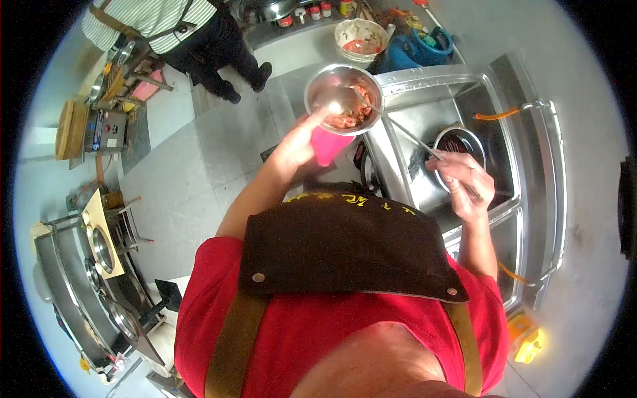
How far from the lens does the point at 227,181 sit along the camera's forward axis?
1320mm

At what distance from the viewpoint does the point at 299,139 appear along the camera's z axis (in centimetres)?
35.6

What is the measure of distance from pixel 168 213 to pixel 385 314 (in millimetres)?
1796

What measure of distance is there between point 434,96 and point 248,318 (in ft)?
3.05

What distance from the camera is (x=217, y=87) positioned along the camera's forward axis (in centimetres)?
114.4

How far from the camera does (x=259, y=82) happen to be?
45.52 inches

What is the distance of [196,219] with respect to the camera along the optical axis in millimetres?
1385

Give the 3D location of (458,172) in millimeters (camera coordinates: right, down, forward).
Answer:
(164, -43, 205)

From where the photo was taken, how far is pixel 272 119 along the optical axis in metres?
1.22

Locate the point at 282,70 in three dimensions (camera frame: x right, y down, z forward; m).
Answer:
(-0.282, -0.946, 1.145)

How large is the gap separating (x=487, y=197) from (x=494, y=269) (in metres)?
0.19

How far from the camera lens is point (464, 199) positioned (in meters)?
0.23

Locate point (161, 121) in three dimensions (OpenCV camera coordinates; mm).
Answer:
(-1365, -734, 1190)

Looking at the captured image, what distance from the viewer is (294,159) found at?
0.37 m

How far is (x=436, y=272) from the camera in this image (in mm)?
191
